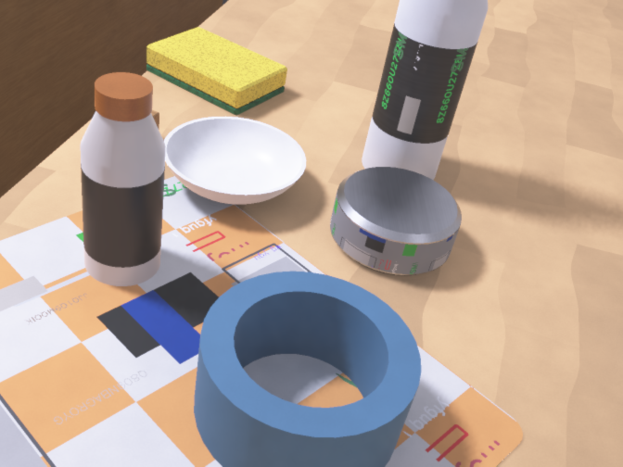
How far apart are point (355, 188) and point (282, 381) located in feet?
0.507

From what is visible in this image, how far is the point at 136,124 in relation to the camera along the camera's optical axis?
38.5 centimetres

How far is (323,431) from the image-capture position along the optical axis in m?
0.320

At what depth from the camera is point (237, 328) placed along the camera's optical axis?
368 millimetres

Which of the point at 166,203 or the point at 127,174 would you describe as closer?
the point at 127,174

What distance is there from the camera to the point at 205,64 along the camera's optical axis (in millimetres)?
634

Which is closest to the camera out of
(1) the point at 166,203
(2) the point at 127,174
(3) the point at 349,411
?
(3) the point at 349,411

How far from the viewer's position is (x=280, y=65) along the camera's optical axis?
25.79 inches

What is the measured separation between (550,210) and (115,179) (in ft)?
1.139

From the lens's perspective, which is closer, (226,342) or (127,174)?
(226,342)

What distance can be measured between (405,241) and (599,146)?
0.305m

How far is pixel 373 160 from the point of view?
0.576m

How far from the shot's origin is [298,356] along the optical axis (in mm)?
418

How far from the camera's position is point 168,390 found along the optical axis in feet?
1.257

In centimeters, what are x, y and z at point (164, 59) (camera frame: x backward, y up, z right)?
(-64.1, 15.2, -12.8)

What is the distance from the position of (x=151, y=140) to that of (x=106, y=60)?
105.3 centimetres

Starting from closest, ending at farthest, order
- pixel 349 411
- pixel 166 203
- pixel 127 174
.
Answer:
pixel 349 411, pixel 127 174, pixel 166 203

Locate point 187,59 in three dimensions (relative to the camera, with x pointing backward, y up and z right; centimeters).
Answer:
(-63.5, 15.0, -10.7)

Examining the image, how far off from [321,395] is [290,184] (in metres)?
0.163

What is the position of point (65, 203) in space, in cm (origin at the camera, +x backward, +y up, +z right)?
(-49.3, 2.0, -16.6)

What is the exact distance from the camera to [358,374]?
403 mm

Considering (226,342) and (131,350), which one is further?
(131,350)

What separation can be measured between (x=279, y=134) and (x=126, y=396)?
25.2 cm
